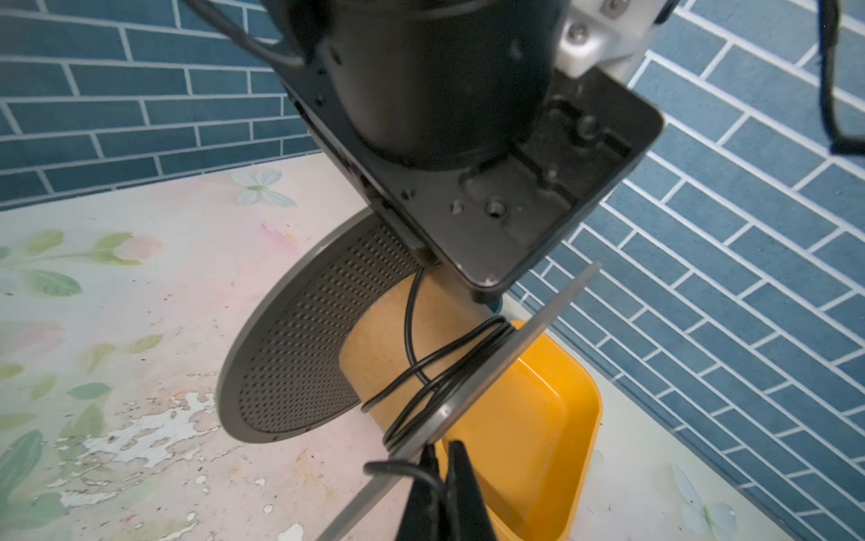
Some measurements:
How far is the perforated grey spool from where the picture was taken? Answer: 15.2 centimetres
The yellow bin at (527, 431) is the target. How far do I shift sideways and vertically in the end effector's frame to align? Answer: 12.2 centimetres right; 26.7 centimetres down
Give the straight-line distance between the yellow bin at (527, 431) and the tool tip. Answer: 36.9 centimetres
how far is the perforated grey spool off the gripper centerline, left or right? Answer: 7.6 centimetres left
